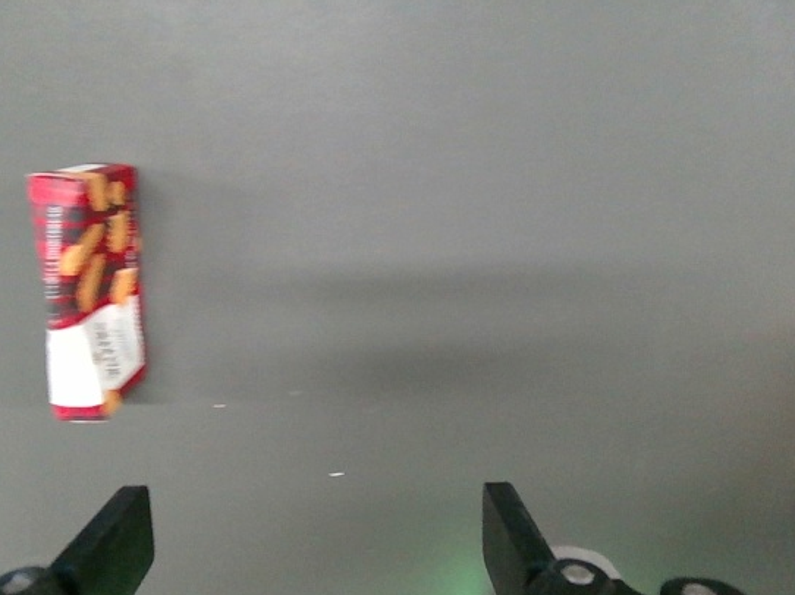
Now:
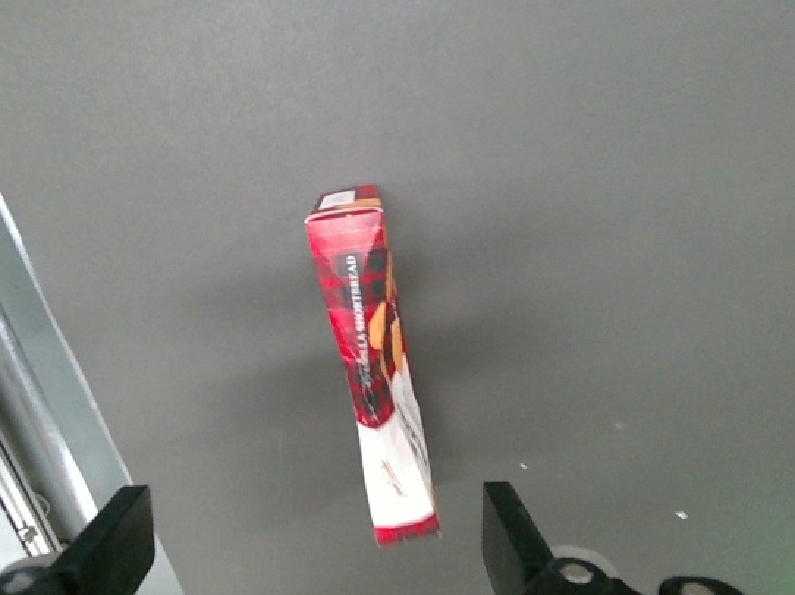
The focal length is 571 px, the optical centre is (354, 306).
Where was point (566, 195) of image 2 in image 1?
[274, 211]
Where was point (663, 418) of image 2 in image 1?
[329, 395]
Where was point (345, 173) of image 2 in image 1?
[113, 153]
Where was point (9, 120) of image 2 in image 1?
out of view
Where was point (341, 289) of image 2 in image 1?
[41, 228]
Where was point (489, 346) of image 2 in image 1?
[204, 308]
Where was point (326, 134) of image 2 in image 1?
[103, 120]
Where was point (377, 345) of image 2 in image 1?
[68, 272]
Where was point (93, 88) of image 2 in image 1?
out of view
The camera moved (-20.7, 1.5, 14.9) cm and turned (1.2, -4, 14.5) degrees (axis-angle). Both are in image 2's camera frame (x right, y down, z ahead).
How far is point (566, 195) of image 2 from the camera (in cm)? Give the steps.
Match in image 1: (274, 211)
Lens distortion: small
Corrected for the turn = (274, 211) rotated by (-1.2, 4, -14.5) degrees = (295, 242)
Shift in x = 295 − 566 = -271 px
Pixels from centre = 295 − 354 = -59 px
Depth = (focal length × move right − pixels from centre × move ahead) / shift = (571 × (-20.7) − (-59) × 14.9) / (-271) = (-11819.7 − (-879.1)) / (-271) = -10940.6 / (-271) = 40.4 cm
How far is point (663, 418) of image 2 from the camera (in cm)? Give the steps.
Match in image 1: (329, 395)
Lens distortion: small
Corrected for the turn = (329, 395) rotated by (-1.2, 4, -14.5) degrees = (393, 406)
Shift in x = 393 − 663 = -270 px
Pixels from centre = 393 − 354 = 39 px
Depth = (focal length × move right − pixels from centre × move ahead) / shift = (571 × (-20.7) − 39 × 14.9) / (-270) = (-11819.7 − 581.1) / (-270) = -12400.8 / (-270) = 45.9 cm
